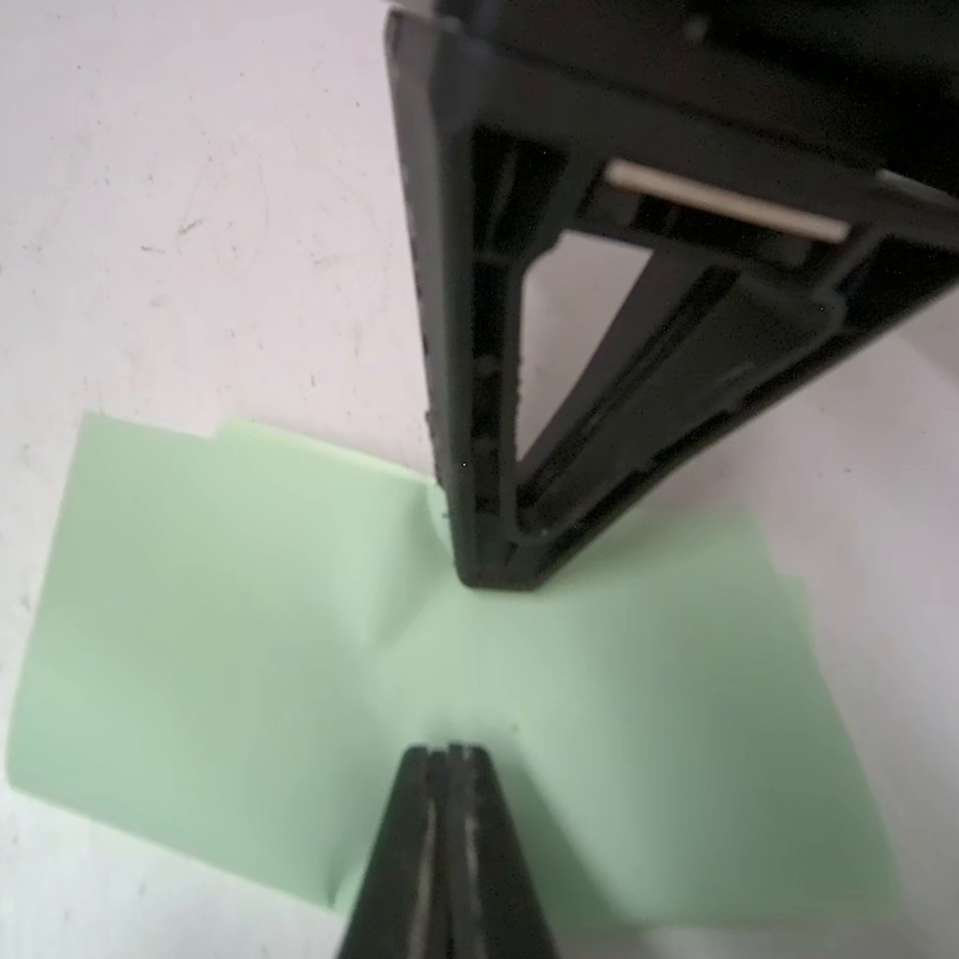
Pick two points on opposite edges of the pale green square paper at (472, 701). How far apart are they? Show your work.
Physical span ≈ 13.7 cm
Edge pixels: (34, 618), (864, 776)
Span in the image = √((864 - 34)² + (776 - 618)²) = 845 px
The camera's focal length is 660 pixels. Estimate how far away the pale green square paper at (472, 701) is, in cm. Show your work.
Depth = focal length × physical span / span in the image = 660 × 13.7 / 845 = 10.7 cm
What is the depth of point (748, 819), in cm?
10.2
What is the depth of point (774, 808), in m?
0.104
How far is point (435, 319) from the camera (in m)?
0.076
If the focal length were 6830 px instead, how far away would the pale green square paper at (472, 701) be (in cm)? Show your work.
Depth = focal length × physical span / span in the image = 6830 × 13.7 / 845 = 110.7 cm
